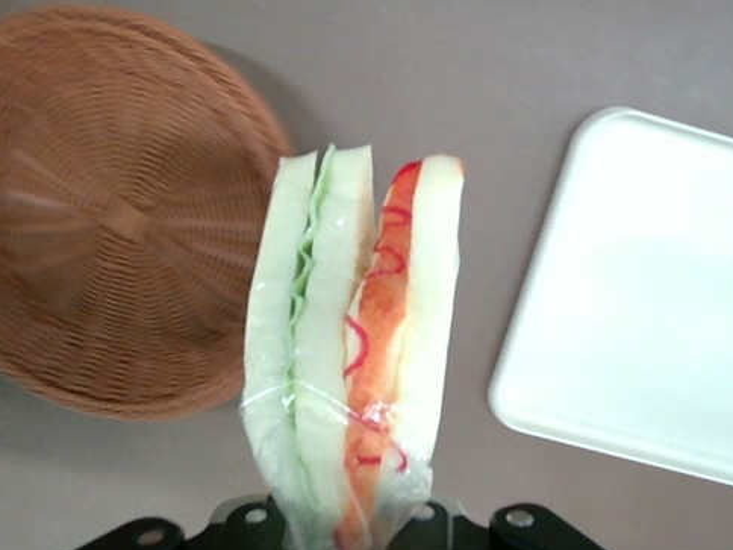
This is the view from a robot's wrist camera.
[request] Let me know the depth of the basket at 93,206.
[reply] Around 46.8 centimeters.
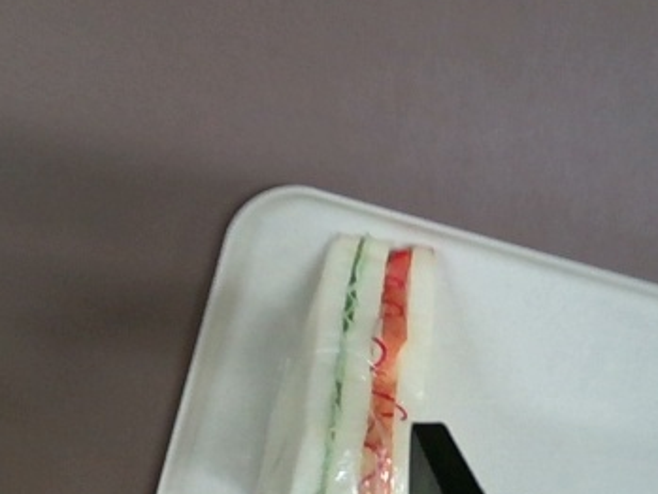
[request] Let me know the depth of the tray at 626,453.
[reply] Around 36.9 centimeters.
